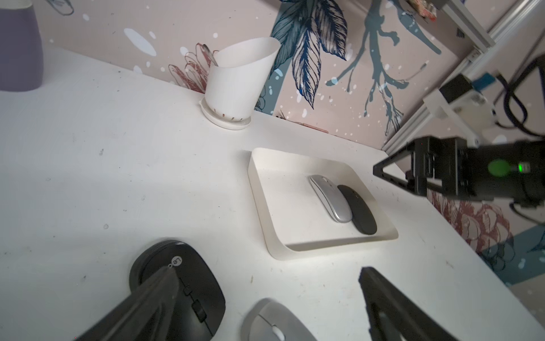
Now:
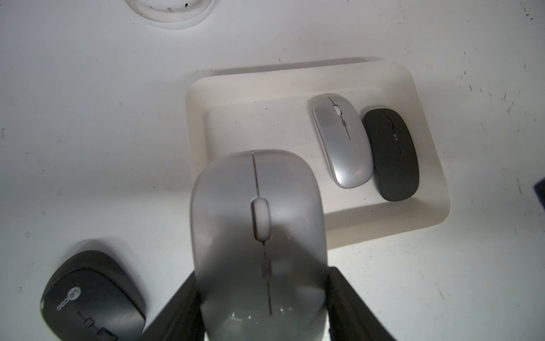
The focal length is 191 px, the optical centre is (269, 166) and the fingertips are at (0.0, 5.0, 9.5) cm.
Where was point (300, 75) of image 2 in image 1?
[304, 159]
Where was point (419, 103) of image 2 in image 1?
[362, 183]
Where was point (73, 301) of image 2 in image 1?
[175, 267]
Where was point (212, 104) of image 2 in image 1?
[256, 166]
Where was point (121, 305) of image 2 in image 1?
[211, 283]
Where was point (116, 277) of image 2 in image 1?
[203, 260]
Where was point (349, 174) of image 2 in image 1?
[343, 213]
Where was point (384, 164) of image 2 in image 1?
[358, 210]
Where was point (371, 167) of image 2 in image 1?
[350, 213]
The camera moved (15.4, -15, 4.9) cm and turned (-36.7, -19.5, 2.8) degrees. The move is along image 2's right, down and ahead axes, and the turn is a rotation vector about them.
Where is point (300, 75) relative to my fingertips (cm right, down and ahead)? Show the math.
Match in image 1: (304, 159)
Lens distortion: small
With the camera's turn undone = (304, 159) rotated by (36.7, 19.5, -2.8) degrees = (402, -9)
Disparity in x = 402 - 300 = 102 px
Pixels from centre = 402 - 269 = 133 px
Depth = (focal length * move right - pixels from centre * move ahead) / disparity = (191 * 15.4 - 133 * 4.9) / 102 = (2941.4 - 651.7) / 102 = 2289.7 / 102 = 22.4 cm
Right of the camera: about 3.6 cm
Down from the camera: about -10.0 cm
Offset = (right, down, depth) - fingertips = (3.6, -10.0, 22.4) - (0.0, 5.0, 9.5) = (3.6, -15.0, 12.9) cm
Between the fingers? no
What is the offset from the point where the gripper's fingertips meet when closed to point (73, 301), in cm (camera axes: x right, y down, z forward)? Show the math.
Match in image 1: (175, 267)
Lens distortion: small
With the camera's turn undone = (175, 267) rotated by (36.7, 19.5, -2.8) degrees = (255, 135)
Disparity in x = 255 - 73 = 182 px
Pixels from centre = 255 - 269 = -14 px
Depth = (focal length * move right - pixels from centre * move ahead) / disparity = (191 * 15.4 - (-14) * 4.9) / 182 = (2941.4 - (-68.6)) / 182 = 3010 / 182 = 16.5 cm
Right of the camera: about -17.0 cm
Down from the camera: about 10.9 cm
Offset = (right, down, depth) - fingertips = (-17.0, 10.9, 16.5) - (0.0, 5.0, 9.5) = (-17.0, 5.9, 7.0) cm
Between the fingers? no
